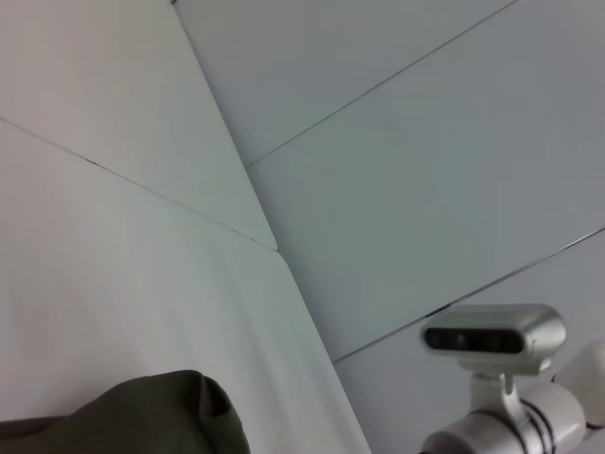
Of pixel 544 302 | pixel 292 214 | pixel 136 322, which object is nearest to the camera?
pixel 136 322

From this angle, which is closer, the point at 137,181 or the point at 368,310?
the point at 137,181

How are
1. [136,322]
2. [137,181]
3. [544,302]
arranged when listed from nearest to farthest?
[136,322]
[137,181]
[544,302]

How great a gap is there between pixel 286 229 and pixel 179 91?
0.290 m

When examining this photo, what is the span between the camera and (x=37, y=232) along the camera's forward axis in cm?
41.4

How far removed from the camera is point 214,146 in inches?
36.61

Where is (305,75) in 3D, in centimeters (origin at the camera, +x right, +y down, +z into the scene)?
(1.7, -28.1, 104.2)

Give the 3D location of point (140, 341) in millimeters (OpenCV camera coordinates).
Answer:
(-123, 88, 457)

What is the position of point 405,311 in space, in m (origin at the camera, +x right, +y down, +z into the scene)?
(0.170, 0.127, 0.902)

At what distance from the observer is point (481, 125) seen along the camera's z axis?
0.910 meters

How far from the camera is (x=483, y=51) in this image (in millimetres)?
930

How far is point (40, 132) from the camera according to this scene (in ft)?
1.593

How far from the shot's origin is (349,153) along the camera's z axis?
0.985 m

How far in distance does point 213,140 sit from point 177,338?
492 millimetres

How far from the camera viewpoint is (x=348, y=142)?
38.97 inches

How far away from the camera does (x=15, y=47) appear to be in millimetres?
523

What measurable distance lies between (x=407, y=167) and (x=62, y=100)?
1.842 ft

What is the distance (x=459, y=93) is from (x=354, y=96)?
0.175 m

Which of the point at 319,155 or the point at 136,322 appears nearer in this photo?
the point at 136,322

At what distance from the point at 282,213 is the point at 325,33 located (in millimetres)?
334

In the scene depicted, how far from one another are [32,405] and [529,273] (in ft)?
2.338

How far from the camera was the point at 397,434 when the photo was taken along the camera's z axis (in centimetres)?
87.3

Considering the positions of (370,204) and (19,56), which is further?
(370,204)
